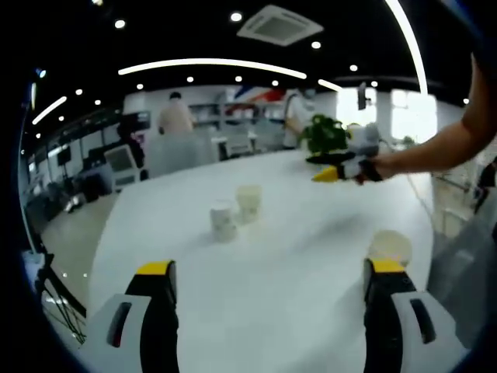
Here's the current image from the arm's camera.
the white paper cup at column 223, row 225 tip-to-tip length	94 millimeters.
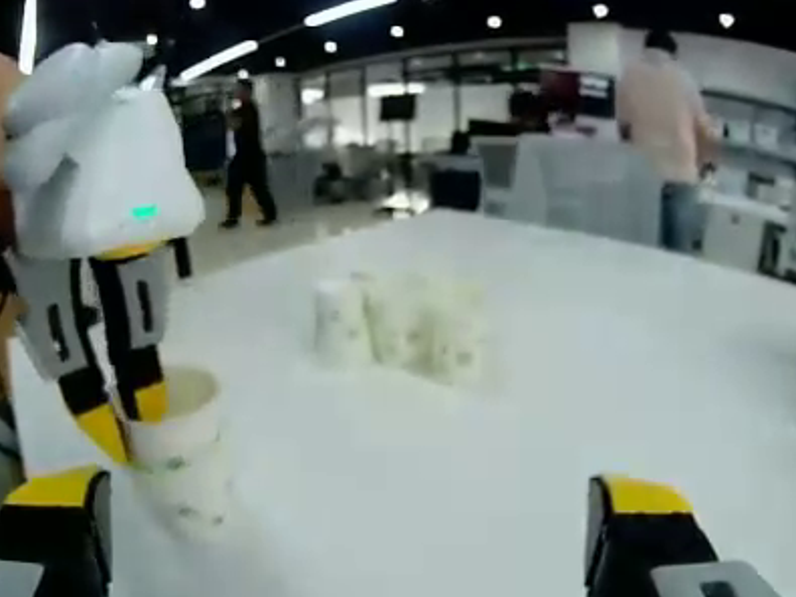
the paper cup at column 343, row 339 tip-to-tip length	93 millimeters.
